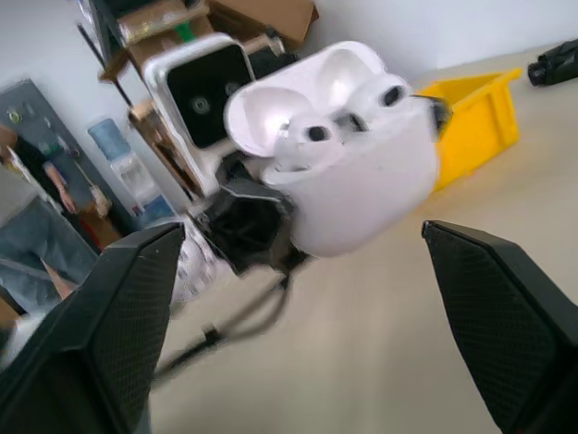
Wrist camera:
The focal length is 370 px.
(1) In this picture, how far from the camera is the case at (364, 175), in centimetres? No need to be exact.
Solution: 10 centimetres
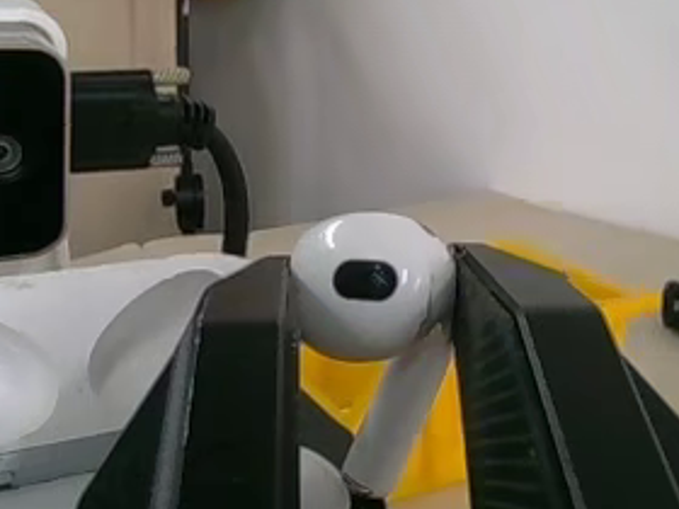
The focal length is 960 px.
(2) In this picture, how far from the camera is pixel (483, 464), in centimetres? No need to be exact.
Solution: 8 centimetres
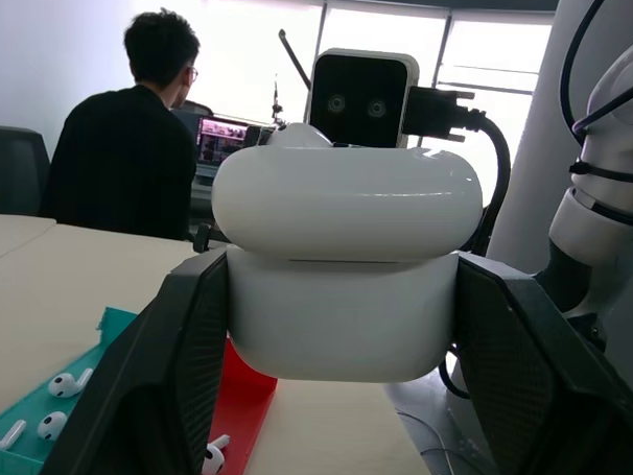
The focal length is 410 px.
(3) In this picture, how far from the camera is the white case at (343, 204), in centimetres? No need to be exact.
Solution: 8 centimetres
